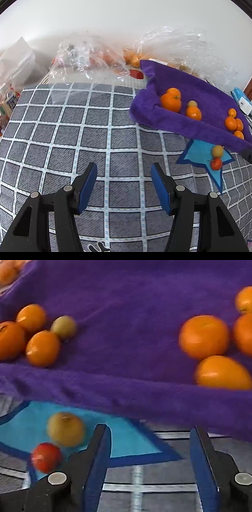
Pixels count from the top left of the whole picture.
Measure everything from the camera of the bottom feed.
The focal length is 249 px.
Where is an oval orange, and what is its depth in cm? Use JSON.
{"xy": [225, 372], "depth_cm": 16.7}
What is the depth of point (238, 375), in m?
0.166
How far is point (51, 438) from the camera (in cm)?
18.1
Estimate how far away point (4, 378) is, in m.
0.191
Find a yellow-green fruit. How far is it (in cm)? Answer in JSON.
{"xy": [65, 428], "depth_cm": 16.6}
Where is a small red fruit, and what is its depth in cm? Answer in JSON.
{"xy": [46, 455], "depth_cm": 15.5}
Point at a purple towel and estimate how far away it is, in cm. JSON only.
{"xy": [145, 295], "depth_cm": 27.6}
